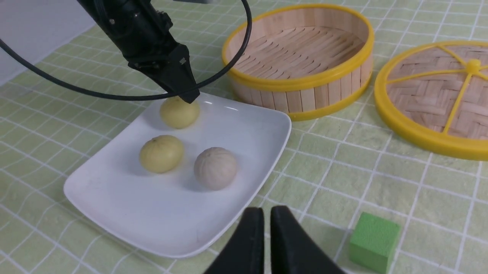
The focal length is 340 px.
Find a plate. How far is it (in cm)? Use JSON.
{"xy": [152, 213], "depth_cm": 40.3}
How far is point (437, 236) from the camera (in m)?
0.325
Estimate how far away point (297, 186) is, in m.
0.397
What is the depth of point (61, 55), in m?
0.779
